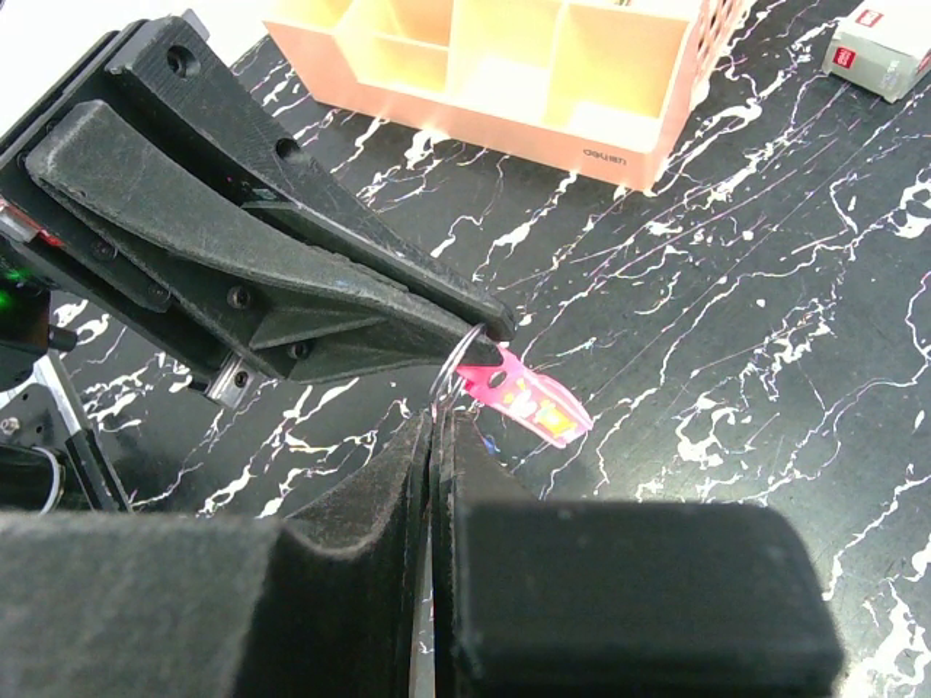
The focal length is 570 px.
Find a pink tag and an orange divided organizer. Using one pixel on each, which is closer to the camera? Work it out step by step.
Pink tag: pixel (531, 399), depth ≈ 20.3 cm
Orange divided organizer: pixel (579, 86), depth ≈ 41.9 cm
Compare the depths: 20.3 < 41.9
Closer: pink tag
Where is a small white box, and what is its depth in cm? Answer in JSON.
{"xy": [880, 44], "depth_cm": 35.6}
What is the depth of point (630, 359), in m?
0.36
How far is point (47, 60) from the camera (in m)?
0.51
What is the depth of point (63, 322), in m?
0.52
